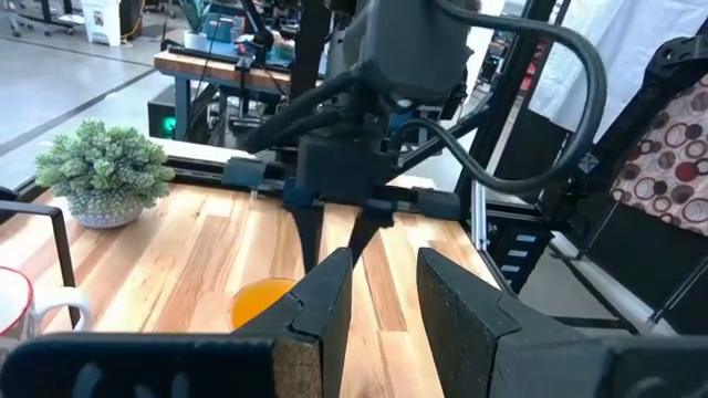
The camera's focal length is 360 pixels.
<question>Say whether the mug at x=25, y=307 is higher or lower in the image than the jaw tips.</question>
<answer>Lower.</answer>
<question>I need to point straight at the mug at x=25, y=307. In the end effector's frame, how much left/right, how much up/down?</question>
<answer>Left 211 millimeters and down 78 millimeters.</answer>
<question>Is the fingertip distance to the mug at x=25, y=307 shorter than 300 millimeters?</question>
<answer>Yes.</answer>
